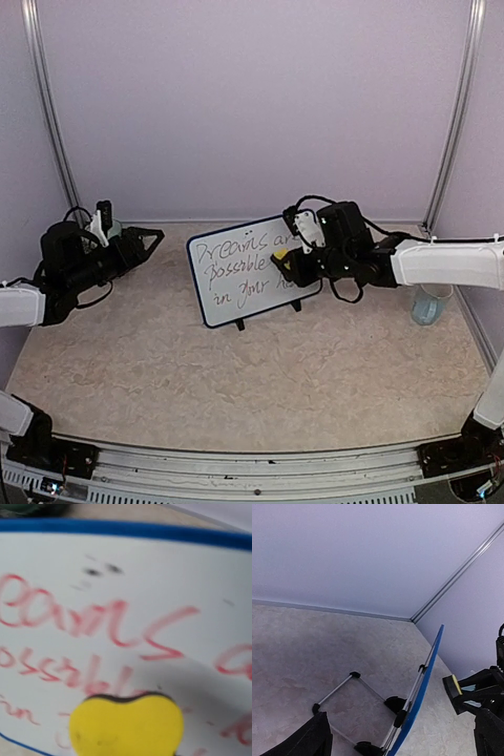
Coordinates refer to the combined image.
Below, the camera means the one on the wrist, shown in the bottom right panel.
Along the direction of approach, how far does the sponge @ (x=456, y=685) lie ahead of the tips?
14.3cm

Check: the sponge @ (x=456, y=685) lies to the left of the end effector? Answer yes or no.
No

